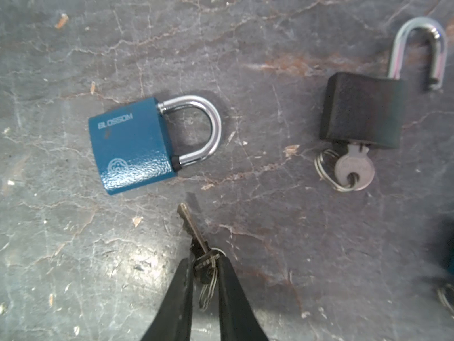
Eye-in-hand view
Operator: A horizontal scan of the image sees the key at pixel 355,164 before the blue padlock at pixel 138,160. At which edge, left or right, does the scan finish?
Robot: left
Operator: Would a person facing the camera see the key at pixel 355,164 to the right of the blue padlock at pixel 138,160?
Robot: no
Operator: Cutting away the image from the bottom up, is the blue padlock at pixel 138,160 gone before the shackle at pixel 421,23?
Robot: yes
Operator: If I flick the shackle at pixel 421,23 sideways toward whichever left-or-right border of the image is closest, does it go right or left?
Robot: right
